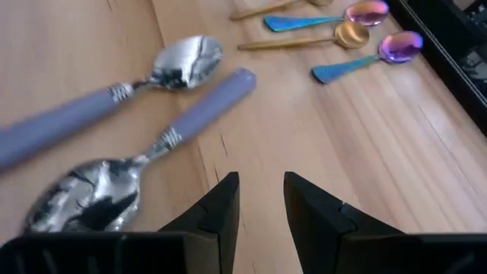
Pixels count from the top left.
Question: If the arm adds an item to the left end of the row formed by the teal handle at column 327, row 73 and the lilac handle at column 237, row 86, which one does it go next to, the lilac handle at column 237, row 86 or the teal handle at column 327, row 73?
A) the lilac handle B) the teal handle
Answer: A

Question: To drag the lilac handle at column 237, row 86 away from the teal handle at column 327, row 73, should I pull it rightward in the picture?
A) no B) yes
Answer: A

